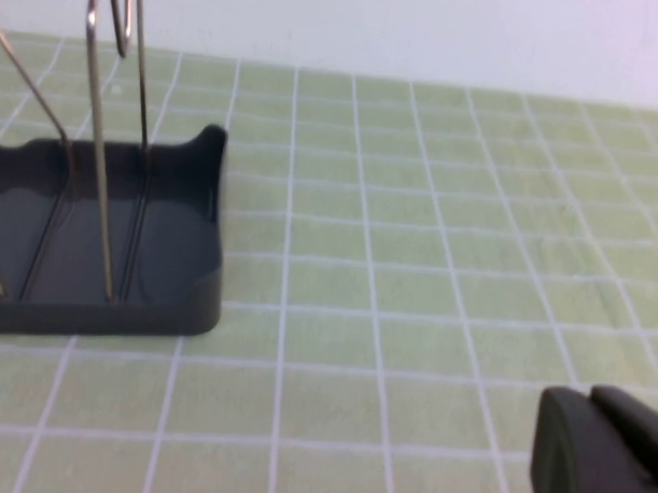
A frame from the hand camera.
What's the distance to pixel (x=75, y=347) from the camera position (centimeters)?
30.4cm
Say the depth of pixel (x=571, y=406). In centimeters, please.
10.5cm
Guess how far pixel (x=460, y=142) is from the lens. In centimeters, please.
49.1cm
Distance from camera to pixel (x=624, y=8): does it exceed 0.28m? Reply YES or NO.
YES
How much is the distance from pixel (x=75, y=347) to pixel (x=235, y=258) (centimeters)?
9.7cm
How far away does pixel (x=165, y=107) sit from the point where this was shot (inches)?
18.7in
